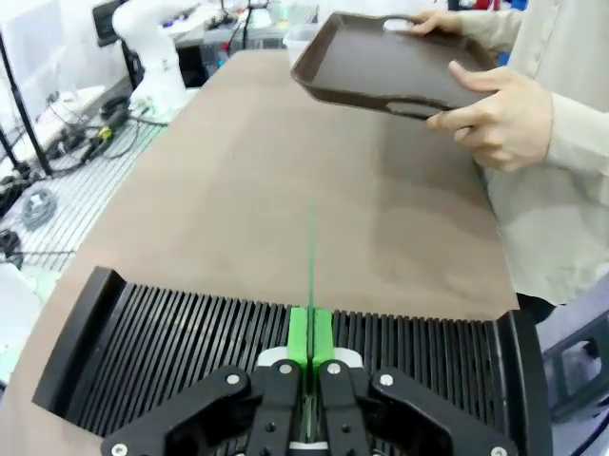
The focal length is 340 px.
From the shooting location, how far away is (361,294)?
0.370 meters

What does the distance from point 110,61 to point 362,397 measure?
3.570 m

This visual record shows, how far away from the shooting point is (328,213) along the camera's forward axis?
1.507ft

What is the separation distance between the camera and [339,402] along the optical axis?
99 millimetres

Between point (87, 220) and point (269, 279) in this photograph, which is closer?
point (269, 279)

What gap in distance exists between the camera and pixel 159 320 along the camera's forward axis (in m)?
0.328

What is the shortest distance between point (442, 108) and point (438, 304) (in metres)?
0.210

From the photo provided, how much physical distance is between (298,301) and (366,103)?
225mm

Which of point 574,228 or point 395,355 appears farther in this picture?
point 574,228

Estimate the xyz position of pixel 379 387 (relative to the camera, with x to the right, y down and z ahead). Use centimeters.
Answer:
(2.6, 5.2, 10.8)

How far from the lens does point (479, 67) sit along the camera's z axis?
18.92 inches

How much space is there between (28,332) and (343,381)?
0.625m

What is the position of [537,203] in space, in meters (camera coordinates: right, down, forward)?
(0.317, -0.043, 0.389)

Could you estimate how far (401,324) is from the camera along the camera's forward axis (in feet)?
1.055

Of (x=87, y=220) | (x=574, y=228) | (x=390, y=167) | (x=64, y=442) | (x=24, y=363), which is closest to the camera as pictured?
(x=64, y=442)

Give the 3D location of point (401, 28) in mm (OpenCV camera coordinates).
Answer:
(183, -394, 550)

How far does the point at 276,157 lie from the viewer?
0.552 meters

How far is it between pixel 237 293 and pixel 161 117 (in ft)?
2.621

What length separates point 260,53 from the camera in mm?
953

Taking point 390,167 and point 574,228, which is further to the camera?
point 390,167

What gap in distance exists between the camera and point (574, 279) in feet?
1.291

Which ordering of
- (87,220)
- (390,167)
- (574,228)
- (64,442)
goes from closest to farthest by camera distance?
(64,442) → (574,228) → (390,167) → (87,220)

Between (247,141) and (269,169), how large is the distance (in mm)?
102
